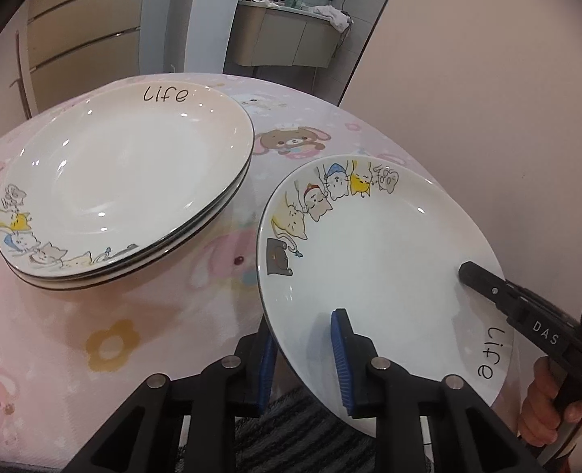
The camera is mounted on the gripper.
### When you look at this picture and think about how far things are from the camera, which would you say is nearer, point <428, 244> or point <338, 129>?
point <428, 244>

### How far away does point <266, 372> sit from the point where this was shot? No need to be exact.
about 7 centimetres

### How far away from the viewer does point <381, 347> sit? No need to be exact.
about 13 centimetres

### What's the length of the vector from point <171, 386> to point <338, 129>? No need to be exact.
about 30 centimetres

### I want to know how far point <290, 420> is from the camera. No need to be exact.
about 9 centimetres

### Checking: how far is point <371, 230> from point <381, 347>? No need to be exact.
about 9 centimetres

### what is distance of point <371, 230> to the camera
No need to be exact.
about 18 centimetres

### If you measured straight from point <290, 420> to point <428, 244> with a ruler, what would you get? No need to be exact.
about 17 centimetres

